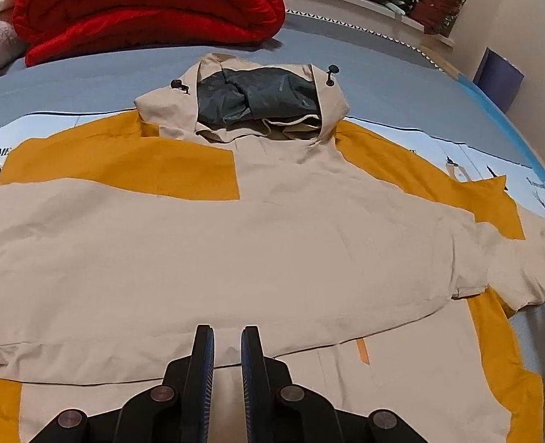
Seen from the camera, the spot at (x=303, y=274) lies at a depth of 0.24 m.
A string stretched from the spot at (x=208, y=107) to the spot at (x=193, y=151) would measure 0.07 m.
Measured from the camera, the spot at (x=294, y=130) is 0.35 m away.
Measured in 3D, the distance from the spot at (x=36, y=288) to the spot at (x=83, y=60) is 0.50 m.
